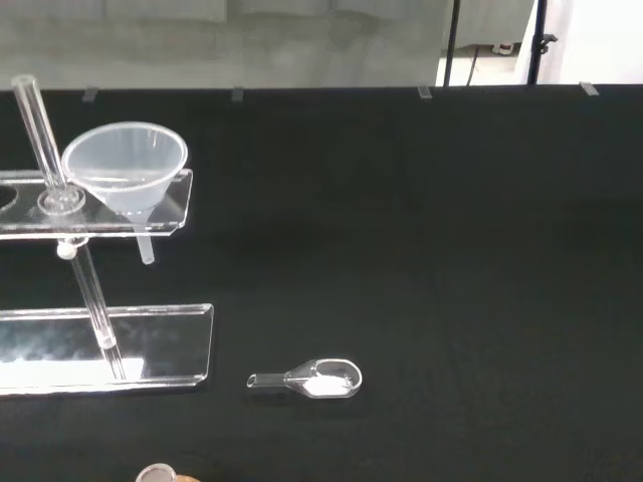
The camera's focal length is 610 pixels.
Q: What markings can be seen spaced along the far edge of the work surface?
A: Small grey tape-like patches
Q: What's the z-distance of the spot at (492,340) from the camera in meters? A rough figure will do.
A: 0.63 m.
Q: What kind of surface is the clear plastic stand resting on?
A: A black tabletop
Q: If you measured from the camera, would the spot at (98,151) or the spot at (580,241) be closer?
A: The spot at (98,151).
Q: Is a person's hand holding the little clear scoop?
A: No, the scoop is lying on its own with no hand on it.
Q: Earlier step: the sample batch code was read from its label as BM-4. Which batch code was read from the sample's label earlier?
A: The batch code read earlier was BM-4.
